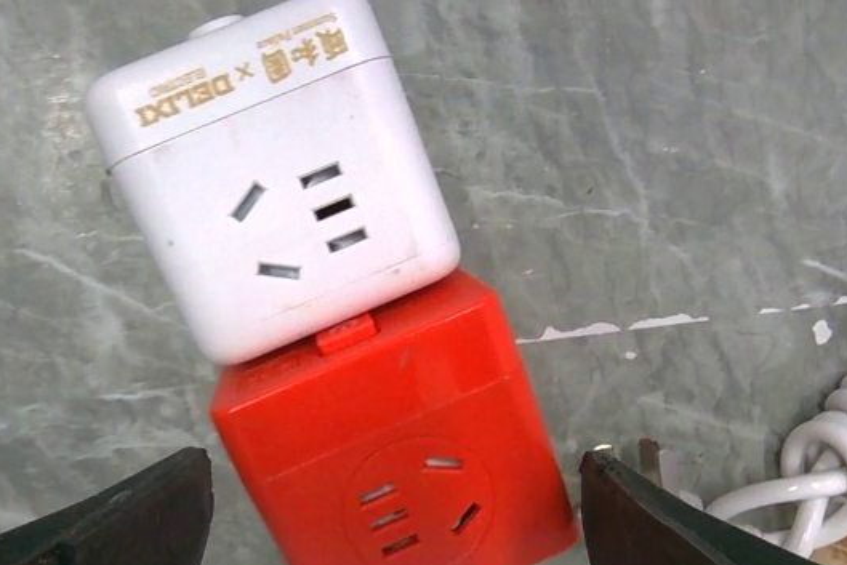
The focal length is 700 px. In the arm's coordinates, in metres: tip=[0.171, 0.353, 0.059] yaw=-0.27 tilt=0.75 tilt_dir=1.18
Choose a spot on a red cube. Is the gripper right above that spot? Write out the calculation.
Red cube: at (380, 420)
Where the gripper would land: (392, 467)
Gap right in the picture ≈ -0.003 m
Gap up in the picture ≈ 0.014 m
Picture right, in the arm's axes = (cos(yaw), sin(yaw)) = (cos(-0.27), sin(-0.27)) = (0.964, -0.267)
Picture up, in the arm's axes = (-sin(yaw), cos(yaw)) = (0.267, 0.964)
Move = gap right × picture right + gap up × picture up = -0.003 × (0.964, -0.267) + 0.014 × (0.267, 0.964) = (0.001, 0.014) m
Goal = tip + move = (0.171, 0.353) + (0.001, 0.014) = (0.172, 0.367) m
Length of the move = √(0.001² + 0.014²) = 0.014 m
Lined up (within 0.02 m)? 0.014 < 0.02, so yes
